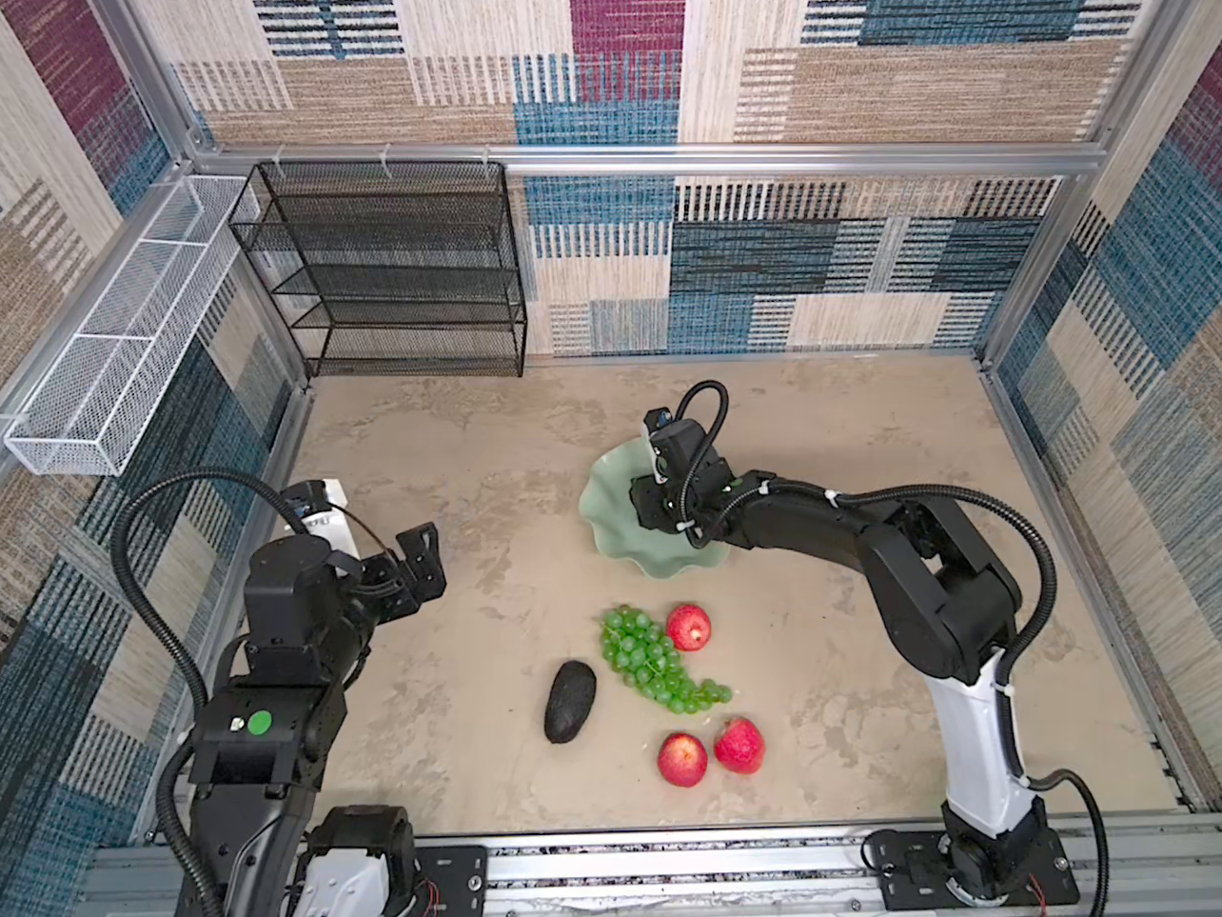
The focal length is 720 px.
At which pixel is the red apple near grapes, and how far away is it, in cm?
(689, 627), 88.0 cm
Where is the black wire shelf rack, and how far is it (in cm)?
(374, 269), 112.2 cm
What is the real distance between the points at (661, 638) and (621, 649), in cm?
5.3
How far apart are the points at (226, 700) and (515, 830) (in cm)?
42.1
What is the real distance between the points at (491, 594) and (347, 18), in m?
0.72
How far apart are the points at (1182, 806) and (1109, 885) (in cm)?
17.8
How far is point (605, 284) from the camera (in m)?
1.17
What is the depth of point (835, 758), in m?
0.83
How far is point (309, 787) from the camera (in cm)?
48.8
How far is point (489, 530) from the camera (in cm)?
102.6
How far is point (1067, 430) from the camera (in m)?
1.07
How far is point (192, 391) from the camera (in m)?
0.97
